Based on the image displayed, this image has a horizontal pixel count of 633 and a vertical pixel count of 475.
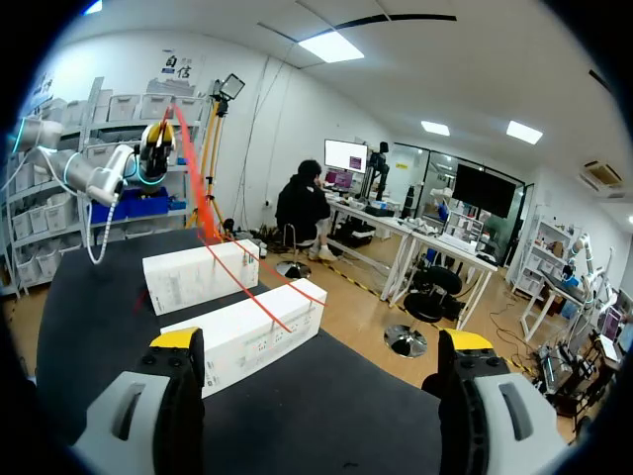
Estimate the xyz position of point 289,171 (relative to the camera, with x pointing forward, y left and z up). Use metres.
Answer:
(3.145, 0.512, 1.112)

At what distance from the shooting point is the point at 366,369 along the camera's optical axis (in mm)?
334

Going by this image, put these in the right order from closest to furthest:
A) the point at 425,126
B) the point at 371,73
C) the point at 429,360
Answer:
the point at 429,360
the point at 371,73
the point at 425,126

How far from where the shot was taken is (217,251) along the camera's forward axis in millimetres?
423

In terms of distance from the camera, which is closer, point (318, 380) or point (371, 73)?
point (318, 380)

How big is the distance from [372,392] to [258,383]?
193mm

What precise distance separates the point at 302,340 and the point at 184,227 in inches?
92.88

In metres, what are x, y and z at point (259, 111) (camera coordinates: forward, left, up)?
(2.308, 0.830, 1.748)

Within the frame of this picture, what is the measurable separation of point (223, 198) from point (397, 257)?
215.7cm

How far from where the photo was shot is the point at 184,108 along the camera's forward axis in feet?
4.117

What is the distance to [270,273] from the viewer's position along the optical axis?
6.733 ft

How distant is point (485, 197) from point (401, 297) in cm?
133.5

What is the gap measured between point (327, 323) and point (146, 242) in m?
1.342

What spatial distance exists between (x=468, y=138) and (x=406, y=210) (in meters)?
2.407

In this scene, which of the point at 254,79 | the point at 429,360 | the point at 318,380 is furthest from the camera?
the point at 254,79

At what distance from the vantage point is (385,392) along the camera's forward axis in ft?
0.936

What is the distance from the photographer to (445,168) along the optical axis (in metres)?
4.669

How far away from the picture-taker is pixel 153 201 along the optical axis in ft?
4.413

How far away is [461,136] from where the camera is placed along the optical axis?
3.318 metres

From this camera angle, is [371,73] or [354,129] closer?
[371,73]

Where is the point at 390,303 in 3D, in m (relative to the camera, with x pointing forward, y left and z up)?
(1.844, -0.648, -0.578)

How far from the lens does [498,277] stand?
316.6 cm

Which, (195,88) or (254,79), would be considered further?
(254,79)
